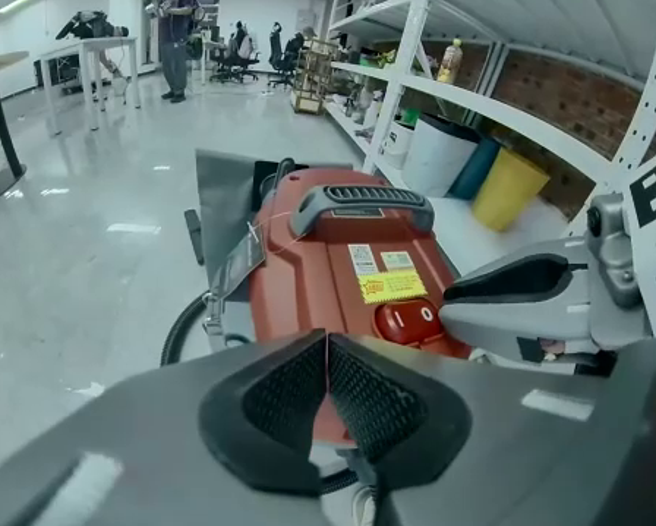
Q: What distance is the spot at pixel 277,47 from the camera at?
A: ~3141 mm
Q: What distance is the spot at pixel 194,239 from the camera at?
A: ~655 mm
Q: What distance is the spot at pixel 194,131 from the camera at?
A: ~1311 mm
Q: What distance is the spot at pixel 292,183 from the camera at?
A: ~232 mm
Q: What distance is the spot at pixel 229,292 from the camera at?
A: ~204 mm
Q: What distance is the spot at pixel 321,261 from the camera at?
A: ~175 mm
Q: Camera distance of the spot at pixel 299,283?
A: ~170 mm
